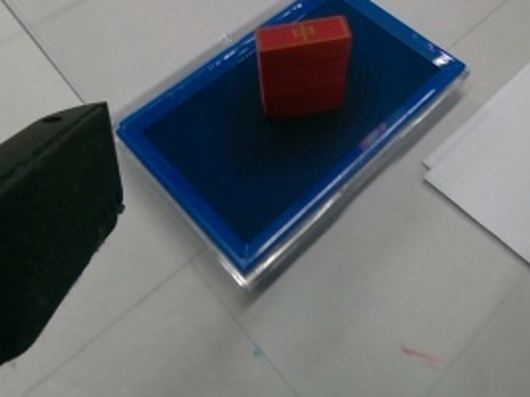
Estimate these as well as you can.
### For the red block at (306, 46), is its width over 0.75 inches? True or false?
True.

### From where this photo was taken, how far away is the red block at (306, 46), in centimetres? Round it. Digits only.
15

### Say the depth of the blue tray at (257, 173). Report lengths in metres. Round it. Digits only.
0.17

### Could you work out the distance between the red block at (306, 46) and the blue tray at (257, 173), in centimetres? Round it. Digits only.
5

